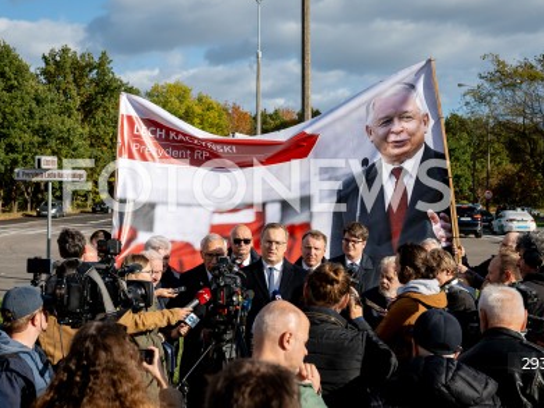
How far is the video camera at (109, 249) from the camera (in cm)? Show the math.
Edge pixels: (110, 238), (110, 264)
Physical size ≈ 16.8 cm
Size in the image = 264 − 238 = 26 px
Focal length ≈ 750 px
Distance from the camera = focal length × physical size / size in the image = 750 × 16.8 / 26 = 484.6 cm
